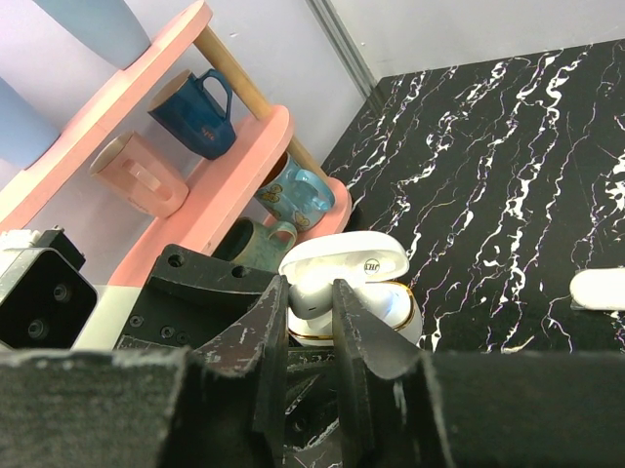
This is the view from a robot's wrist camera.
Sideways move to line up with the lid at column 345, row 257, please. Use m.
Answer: 0.013 m right
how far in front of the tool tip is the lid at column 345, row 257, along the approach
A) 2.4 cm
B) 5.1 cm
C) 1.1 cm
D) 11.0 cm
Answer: C
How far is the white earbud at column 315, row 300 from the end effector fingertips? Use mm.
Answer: 6 mm
